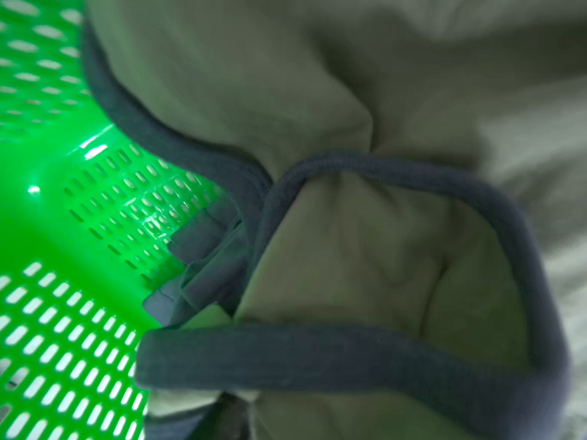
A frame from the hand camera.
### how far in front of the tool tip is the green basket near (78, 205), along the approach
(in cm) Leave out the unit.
5.8

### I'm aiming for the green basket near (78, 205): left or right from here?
left

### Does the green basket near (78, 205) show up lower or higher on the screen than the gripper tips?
higher

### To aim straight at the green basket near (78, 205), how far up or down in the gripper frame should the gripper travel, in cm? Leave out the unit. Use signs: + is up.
+3.8

